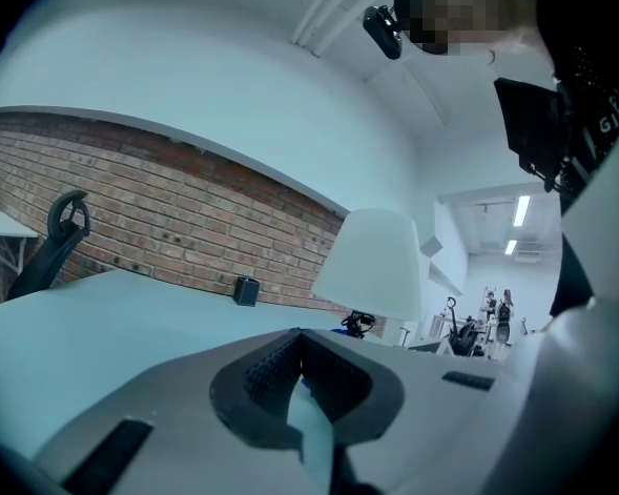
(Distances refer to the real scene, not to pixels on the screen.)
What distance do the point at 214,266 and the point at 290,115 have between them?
97.3 cm

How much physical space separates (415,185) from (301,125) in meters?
1.586

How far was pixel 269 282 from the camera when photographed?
0.873 metres

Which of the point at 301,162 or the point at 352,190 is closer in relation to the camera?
the point at 301,162

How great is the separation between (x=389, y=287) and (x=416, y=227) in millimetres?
1741

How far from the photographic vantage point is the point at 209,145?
60.1 cm

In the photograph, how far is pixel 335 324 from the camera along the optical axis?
81.3 cm

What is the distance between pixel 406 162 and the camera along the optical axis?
1.565 metres

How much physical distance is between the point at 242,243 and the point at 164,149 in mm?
665

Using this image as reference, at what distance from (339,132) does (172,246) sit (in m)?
1.270

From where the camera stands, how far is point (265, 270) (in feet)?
2.825

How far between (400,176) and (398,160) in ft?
0.597

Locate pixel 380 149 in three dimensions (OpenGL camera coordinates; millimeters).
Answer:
(671, 907, -1283)

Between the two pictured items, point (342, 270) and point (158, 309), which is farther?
point (158, 309)

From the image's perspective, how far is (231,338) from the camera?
1.251 ft

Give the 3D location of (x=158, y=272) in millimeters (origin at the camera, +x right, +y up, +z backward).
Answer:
(-717, -119, -564)

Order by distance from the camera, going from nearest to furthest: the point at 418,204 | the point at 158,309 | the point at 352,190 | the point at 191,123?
the point at 158,309 → the point at 191,123 → the point at 352,190 → the point at 418,204

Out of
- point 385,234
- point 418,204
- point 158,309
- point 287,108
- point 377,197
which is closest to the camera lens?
point 385,234

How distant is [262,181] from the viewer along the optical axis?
846 mm

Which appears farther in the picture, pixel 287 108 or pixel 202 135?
pixel 287 108

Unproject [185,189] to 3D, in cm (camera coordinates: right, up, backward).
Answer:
(-61.1, 29.2, -63.2)

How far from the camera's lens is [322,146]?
913 millimetres

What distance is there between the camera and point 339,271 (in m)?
0.248
